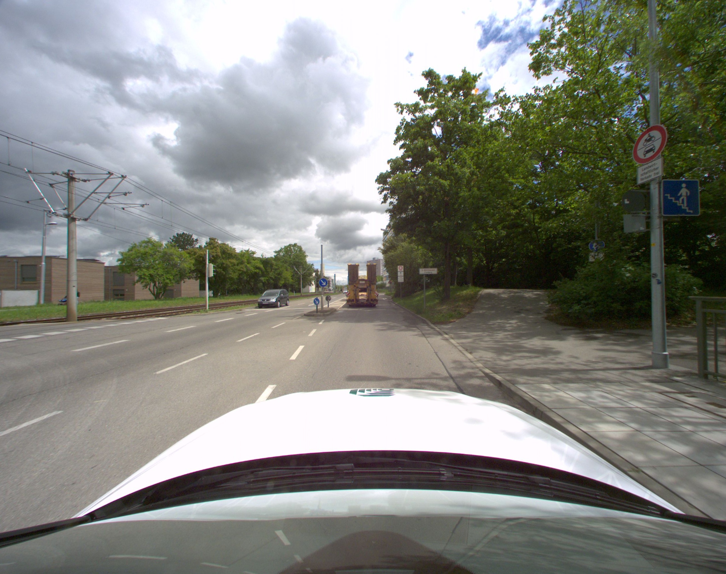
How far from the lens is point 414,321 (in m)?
12.4

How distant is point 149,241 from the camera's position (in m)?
29.4

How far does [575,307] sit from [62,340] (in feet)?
52.3

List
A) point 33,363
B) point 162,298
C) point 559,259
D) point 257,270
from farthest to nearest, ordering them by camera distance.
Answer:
1. point 257,270
2. point 162,298
3. point 559,259
4. point 33,363

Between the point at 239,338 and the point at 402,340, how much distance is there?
513 centimetres

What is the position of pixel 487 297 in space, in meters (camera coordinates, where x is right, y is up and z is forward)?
(6.72, -0.67, 15.25)

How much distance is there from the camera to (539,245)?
22892mm

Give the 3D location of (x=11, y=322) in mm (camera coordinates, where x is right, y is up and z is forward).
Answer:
(-17494, -1780, 13341)

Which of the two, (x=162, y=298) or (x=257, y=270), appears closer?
(x=162, y=298)

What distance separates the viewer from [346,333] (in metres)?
9.19

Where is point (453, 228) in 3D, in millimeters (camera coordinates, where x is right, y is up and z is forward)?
(4125, 2700, 13076)

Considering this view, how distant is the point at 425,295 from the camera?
25395 mm

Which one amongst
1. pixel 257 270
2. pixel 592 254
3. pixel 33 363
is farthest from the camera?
pixel 257 270

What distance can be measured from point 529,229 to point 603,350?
695 inches

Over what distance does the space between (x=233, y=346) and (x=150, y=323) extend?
27.6 feet

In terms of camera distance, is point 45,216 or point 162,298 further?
point 162,298

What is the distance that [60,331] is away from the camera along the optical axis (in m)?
9.78

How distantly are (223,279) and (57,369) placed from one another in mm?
38096

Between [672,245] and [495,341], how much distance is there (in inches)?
487

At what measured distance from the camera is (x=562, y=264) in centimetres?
1959

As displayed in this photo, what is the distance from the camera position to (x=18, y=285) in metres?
32.0

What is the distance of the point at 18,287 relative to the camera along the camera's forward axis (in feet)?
105

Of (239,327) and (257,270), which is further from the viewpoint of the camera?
(257,270)
